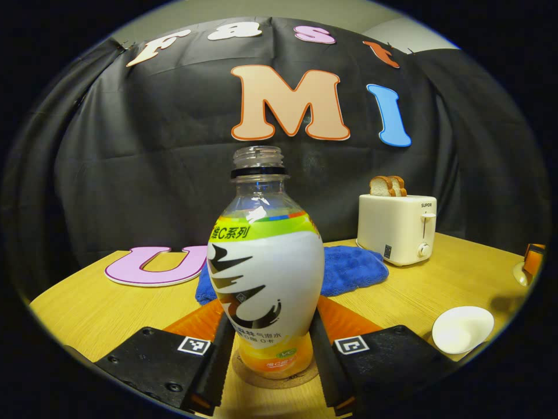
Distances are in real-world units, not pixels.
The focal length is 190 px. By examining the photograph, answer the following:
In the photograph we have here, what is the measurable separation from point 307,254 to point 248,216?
33 millimetres

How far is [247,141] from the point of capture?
55.5cm

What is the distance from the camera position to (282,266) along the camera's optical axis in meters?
0.075

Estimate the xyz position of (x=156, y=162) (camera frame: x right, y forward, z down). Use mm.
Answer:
(-426, 530, -191)

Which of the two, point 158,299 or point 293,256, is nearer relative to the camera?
point 293,256

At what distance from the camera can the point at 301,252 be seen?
0.263 ft

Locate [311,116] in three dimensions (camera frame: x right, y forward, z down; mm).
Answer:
(111, 555, -361)

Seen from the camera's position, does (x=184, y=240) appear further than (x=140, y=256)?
Yes

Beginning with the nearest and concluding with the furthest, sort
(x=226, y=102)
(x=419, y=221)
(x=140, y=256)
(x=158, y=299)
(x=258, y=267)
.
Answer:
(x=258, y=267) → (x=158, y=299) → (x=419, y=221) → (x=140, y=256) → (x=226, y=102)

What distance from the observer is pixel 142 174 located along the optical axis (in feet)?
1.731

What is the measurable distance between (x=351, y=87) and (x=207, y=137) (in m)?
0.596

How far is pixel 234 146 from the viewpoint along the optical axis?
557 millimetres

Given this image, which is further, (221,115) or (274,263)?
(221,115)

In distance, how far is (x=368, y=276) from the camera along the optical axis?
0.951ft

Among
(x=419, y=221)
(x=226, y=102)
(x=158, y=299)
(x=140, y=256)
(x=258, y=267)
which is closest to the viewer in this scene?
(x=258, y=267)

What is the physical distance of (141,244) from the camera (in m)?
0.564

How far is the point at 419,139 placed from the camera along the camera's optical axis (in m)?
0.607

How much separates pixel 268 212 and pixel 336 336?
0.081 m

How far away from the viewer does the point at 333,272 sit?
308 mm

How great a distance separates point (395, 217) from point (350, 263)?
162 millimetres

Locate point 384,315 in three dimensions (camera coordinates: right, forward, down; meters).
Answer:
(0.147, 0.186, 0.164)

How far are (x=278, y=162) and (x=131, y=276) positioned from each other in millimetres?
438

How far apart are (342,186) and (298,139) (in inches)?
9.32
